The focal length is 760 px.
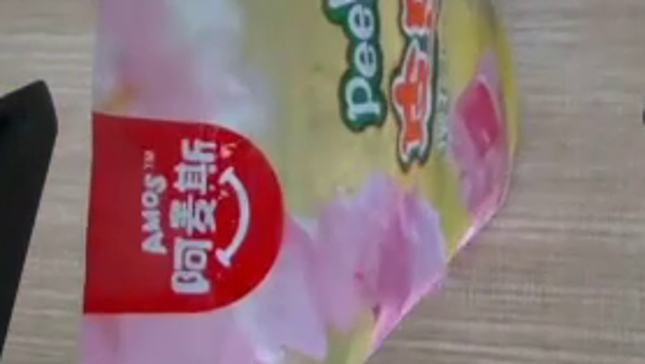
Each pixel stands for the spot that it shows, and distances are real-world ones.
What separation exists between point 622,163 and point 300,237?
195 millimetres

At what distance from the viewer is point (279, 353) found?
141 millimetres

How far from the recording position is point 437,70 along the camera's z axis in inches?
7.71

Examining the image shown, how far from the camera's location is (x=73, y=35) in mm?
352

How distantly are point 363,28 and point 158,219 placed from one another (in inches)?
2.30

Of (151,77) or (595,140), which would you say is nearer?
(151,77)

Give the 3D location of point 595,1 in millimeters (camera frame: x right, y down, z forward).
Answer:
(110, -73, 304)

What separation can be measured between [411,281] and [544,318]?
0.134 metres

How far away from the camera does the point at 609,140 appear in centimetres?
29.9

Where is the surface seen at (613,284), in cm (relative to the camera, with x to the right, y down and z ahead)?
(11.1, 3.8, 29.5)

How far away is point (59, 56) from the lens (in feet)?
1.155

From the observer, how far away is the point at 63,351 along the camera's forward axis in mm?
339

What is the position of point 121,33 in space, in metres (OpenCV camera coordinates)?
(-0.036, -0.027, 0.132)

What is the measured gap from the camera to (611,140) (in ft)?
0.980

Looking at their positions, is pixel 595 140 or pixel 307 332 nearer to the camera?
pixel 307 332

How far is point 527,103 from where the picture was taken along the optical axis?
30.5cm

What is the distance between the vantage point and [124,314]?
12.7 cm

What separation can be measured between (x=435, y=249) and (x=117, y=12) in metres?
0.107

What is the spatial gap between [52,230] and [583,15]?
24.9 cm
